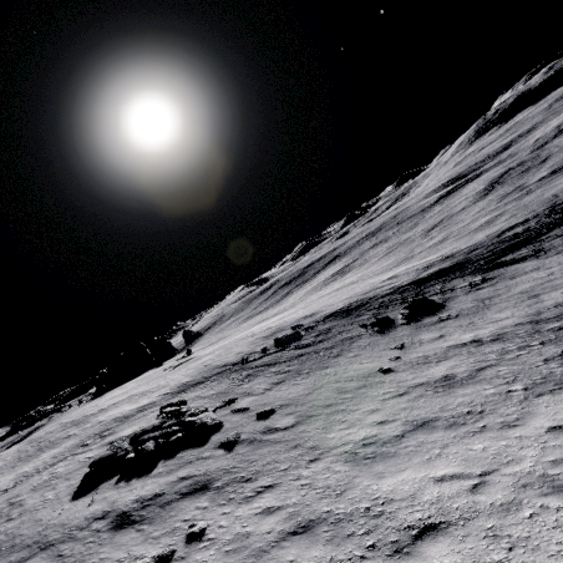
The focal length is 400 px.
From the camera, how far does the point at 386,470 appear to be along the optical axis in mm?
8497

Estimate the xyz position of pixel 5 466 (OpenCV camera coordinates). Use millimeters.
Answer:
(-17940, 12057, 24988)

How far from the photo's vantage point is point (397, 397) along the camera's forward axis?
12612mm

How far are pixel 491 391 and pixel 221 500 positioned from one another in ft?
24.8

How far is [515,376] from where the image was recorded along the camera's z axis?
1135cm

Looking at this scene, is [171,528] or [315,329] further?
[315,329]

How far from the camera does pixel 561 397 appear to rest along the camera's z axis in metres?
9.24

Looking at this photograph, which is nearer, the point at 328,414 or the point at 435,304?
the point at 328,414

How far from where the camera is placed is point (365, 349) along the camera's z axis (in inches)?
771

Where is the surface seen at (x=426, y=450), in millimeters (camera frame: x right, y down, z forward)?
(3157, 3705, 8799)

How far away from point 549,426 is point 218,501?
7409 millimetres

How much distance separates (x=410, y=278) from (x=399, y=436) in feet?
80.9

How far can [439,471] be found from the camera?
25.7ft

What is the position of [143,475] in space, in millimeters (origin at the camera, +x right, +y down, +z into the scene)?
(-4451, 6267, 12587)

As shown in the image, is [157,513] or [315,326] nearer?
[157,513]

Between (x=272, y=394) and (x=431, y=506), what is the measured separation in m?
10.8

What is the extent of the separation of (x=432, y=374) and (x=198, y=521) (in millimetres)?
8820

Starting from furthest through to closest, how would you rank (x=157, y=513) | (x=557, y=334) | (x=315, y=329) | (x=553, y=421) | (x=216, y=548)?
(x=315, y=329)
(x=557, y=334)
(x=157, y=513)
(x=553, y=421)
(x=216, y=548)

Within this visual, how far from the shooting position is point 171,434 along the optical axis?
48.8 ft

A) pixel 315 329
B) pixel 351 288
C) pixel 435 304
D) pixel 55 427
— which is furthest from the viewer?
pixel 351 288

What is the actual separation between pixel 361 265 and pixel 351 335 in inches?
1752

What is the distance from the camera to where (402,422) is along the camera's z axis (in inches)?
419

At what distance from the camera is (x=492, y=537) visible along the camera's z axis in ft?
18.8
